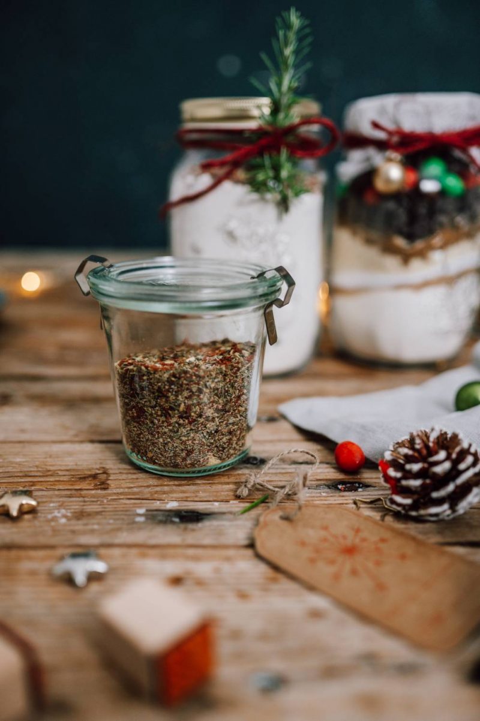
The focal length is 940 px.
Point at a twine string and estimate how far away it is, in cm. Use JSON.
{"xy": [283, 489], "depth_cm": 46.6}
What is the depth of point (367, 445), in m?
0.495
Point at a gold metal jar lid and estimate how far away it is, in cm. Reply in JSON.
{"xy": [237, 109], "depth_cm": 57.1}
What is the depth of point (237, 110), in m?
0.571
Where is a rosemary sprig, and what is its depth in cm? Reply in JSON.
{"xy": [280, 108], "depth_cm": 56.5}
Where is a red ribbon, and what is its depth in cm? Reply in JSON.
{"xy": [249, 148], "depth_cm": 56.1}
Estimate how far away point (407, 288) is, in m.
0.605
